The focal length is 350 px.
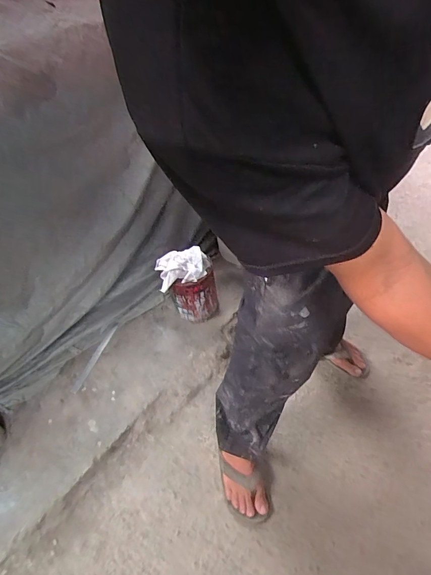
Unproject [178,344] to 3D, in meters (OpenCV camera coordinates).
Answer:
(-0.125, 0.191, 1.187)

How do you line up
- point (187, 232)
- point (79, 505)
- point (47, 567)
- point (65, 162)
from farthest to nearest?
point (187, 232)
point (65, 162)
point (79, 505)
point (47, 567)

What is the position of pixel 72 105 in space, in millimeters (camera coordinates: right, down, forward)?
(-411, -523, 1017)

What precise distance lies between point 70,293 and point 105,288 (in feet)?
0.361

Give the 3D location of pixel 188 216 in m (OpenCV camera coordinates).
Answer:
(-0.106, -0.279, 1.387)

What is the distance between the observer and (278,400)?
0.751 m

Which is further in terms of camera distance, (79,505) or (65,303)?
(65,303)

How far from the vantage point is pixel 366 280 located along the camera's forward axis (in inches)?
13.57

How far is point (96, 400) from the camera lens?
105.5 cm

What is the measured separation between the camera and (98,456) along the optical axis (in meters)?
0.951

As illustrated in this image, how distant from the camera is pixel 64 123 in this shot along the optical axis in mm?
1005

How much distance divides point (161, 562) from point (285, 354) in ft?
1.991

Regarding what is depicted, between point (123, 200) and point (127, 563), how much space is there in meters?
1.002

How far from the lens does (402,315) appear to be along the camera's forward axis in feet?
1.172

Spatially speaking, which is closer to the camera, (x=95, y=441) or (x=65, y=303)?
(x=95, y=441)

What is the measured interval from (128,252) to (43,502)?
29.72 inches

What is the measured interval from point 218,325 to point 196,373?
0.185 meters

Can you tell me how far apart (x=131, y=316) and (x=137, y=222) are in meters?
0.337

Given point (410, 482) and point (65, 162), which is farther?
point (65, 162)

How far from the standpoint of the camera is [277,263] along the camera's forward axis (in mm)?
333

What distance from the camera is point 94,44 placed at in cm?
100.9

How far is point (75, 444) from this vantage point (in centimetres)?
96.1

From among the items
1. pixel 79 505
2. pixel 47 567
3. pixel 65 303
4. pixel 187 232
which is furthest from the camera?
pixel 187 232
